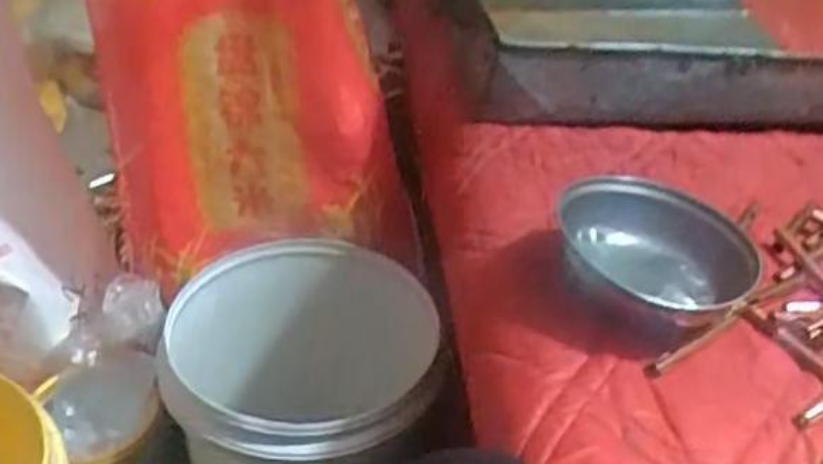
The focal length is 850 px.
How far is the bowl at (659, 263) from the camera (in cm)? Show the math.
Opposite edges: (559, 195), (731, 311)
Real size: about 14.4 cm
Apparent size = sqrt((731 - 559)^2 + (311 - 195)^2) = 207 px
Distance from the camera = focal length * real size / apparent size = 850 * 14.4 / 207 = 59.1 cm
